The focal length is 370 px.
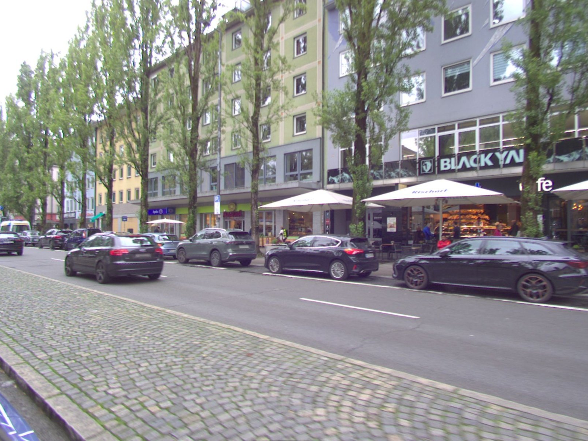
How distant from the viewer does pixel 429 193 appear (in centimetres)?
1478

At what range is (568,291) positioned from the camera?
783cm

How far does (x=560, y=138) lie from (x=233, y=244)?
492 inches

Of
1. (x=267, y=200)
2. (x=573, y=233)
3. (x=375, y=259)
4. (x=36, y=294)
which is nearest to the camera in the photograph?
(x=36, y=294)

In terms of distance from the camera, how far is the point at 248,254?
51.1ft

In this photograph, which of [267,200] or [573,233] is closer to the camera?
[573,233]

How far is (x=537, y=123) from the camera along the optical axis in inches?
503

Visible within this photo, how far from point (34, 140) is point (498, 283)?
64.0 meters

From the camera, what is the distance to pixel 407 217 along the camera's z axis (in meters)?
22.2

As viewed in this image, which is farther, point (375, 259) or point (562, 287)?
point (375, 259)

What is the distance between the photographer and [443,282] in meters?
9.41

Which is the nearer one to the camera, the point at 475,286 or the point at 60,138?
the point at 475,286

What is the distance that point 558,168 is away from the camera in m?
15.7

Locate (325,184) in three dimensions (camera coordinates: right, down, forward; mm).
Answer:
(2180, -2413, 25398)

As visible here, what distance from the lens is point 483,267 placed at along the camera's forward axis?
879cm

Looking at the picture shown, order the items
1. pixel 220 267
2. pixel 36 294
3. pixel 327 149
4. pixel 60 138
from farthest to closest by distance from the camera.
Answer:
pixel 60 138 > pixel 327 149 > pixel 220 267 > pixel 36 294

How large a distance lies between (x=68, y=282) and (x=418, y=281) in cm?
993

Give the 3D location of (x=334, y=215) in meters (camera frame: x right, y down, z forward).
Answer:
(2.91, -0.37, 26.07)

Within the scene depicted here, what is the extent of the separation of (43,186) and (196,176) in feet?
117

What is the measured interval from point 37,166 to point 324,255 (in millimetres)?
56317

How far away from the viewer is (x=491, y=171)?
17.3 m

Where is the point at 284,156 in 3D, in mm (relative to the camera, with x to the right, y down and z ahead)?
(-719, -4757, 27923)

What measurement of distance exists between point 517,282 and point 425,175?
11.8m
